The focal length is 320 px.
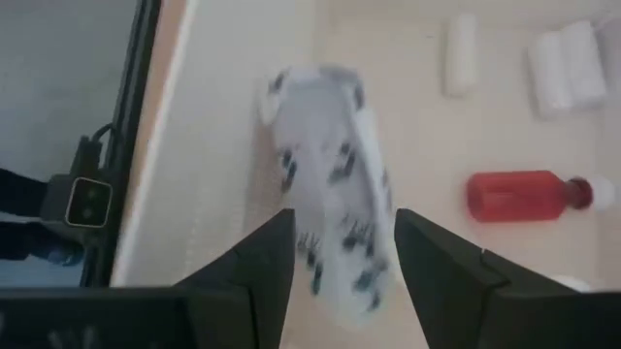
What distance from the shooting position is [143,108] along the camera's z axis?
0.334 metres

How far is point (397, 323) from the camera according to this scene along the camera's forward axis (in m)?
0.257

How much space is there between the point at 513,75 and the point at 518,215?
0.142 m

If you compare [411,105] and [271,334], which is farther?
[411,105]

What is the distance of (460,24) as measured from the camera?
30.8 cm

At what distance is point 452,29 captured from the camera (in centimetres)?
30.8

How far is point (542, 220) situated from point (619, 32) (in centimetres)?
17.7

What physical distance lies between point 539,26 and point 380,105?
0.171 m

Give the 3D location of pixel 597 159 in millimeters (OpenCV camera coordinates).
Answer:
(256, -12, 276)

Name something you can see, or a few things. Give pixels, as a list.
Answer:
- silvery dotted packet (330, 194)

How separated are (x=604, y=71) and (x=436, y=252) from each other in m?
0.328

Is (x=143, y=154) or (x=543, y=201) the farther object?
(x=143, y=154)

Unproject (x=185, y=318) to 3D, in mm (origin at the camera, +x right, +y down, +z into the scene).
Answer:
(-16, 18, 39)

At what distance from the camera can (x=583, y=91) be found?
279 millimetres

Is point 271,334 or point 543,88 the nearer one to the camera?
point 271,334

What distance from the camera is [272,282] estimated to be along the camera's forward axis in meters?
0.080

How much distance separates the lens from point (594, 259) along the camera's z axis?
0.261 metres

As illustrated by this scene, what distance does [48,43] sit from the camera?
1341 mm
